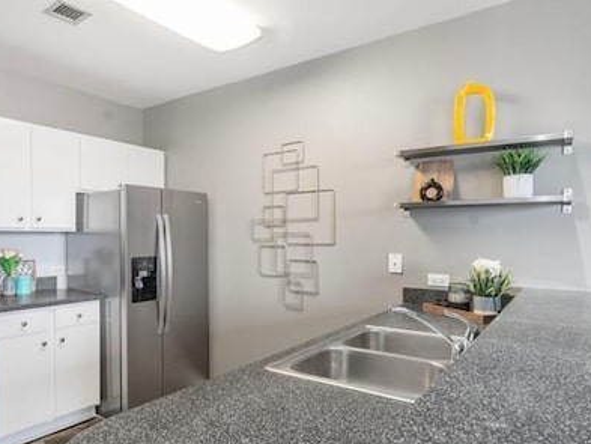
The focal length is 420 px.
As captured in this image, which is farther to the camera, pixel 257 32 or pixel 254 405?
pixel 257 32

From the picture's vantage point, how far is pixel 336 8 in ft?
7.88

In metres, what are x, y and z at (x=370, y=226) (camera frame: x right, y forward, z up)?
(0.45, 2.79, -0.04)

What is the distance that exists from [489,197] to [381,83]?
3.11 ft

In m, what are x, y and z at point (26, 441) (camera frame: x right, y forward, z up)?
(-1.69, 2.35, -1.38)

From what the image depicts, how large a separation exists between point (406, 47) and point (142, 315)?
241 cm

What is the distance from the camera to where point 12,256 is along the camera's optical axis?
8.77ft

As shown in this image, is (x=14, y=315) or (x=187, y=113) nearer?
(x=14, y=315)

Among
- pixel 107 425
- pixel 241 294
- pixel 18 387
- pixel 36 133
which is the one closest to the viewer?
pixel 107 425

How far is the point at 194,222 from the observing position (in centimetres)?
330

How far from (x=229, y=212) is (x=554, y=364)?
104 inches

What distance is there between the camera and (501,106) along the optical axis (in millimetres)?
2502

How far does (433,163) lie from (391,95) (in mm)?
511

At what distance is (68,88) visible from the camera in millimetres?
3258

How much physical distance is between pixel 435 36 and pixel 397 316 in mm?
1617

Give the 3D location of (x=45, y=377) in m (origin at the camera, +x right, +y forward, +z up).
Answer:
(-1.59, 2.42, -0.99)

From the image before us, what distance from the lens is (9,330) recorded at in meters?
2.24

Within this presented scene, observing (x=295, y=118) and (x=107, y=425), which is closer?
(x=107, y=425)

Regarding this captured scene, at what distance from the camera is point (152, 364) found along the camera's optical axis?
2.87 meters

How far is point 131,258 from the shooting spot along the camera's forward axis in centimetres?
276

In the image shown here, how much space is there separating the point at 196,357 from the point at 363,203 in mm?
1748

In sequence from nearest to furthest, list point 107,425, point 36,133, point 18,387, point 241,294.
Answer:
point 107,425 → point 18,387 → point 36,133 → point 241,294

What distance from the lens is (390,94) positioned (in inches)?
109
